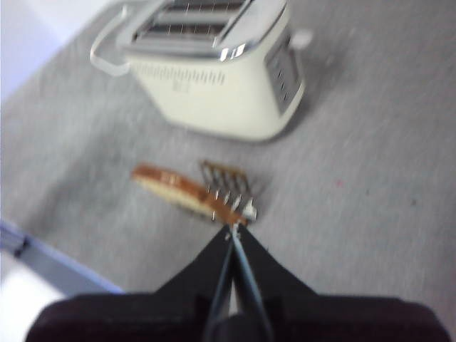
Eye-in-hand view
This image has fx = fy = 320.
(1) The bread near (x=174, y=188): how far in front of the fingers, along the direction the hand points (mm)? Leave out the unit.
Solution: 202
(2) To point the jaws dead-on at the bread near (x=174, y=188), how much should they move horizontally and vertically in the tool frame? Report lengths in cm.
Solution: left 6.2, then down 6.7
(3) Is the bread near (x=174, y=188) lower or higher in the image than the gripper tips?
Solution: higher
